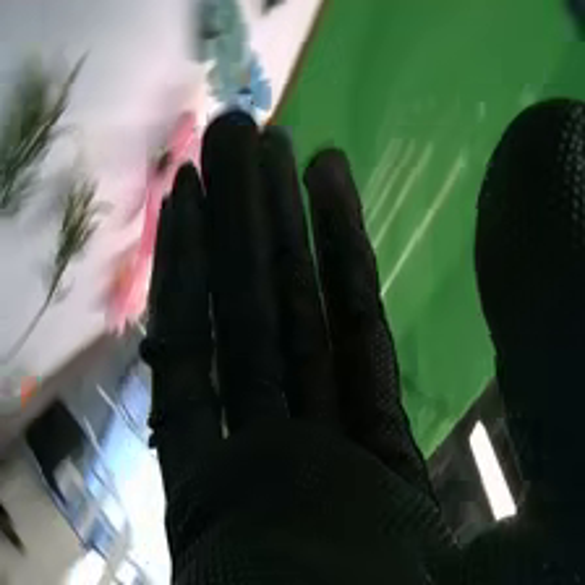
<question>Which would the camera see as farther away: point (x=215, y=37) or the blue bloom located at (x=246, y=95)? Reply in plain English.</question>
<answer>Probably the blue bloom located at (x=246, y=95).</answer>
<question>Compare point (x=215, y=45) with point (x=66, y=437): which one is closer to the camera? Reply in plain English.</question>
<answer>That would be point (x=215, y=45).</answer>
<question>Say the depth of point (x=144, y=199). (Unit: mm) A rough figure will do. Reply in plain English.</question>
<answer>That's 248 mm.</answer>
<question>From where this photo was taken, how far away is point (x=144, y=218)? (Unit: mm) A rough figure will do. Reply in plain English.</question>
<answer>About 258 mm from the camera.</answer>
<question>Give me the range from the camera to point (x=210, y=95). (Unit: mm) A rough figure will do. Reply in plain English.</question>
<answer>About 255 mm from the camera.</answer>
